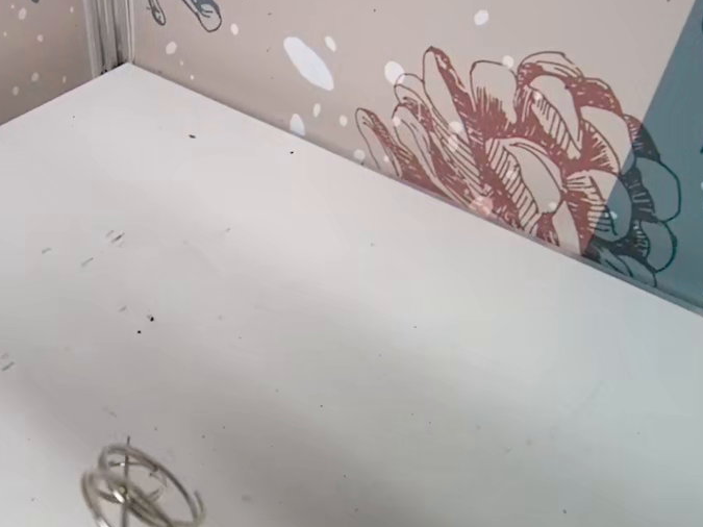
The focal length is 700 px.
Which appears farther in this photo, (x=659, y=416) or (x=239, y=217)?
(x=239, y=217)

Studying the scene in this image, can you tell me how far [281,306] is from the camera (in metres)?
0.524

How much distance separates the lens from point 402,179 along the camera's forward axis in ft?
2.304

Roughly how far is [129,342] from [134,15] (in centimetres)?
47.5

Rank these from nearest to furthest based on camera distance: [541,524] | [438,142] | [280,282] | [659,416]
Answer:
[541,524], [659,416], [280,282], [438,142]

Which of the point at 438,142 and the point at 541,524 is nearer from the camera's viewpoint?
the point at 541,524

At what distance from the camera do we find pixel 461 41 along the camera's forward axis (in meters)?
0.627

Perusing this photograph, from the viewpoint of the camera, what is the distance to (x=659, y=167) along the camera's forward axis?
0.590m

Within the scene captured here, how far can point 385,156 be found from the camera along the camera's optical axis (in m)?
0.706

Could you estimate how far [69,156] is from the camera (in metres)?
0.644

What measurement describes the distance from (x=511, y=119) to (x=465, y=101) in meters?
0.040

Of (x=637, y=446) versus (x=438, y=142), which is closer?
(x=637, y=446)

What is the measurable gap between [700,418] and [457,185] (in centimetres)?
26.0

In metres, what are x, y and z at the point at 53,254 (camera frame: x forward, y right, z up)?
(0.535, -0.238, 0.009)

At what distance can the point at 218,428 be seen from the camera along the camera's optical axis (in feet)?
1.423

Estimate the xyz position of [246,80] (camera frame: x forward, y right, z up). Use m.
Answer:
(0.758, -0.114, 0.179)

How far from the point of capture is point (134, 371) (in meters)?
0.458

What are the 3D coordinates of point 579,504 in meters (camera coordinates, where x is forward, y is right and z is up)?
(0.436, 0.117, -0.125)

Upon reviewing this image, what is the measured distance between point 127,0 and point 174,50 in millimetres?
83

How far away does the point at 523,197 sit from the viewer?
65.1 centimetres

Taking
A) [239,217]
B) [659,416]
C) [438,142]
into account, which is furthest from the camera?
[438,142]

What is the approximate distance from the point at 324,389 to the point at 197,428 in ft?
0.288

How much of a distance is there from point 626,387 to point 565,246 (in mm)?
162
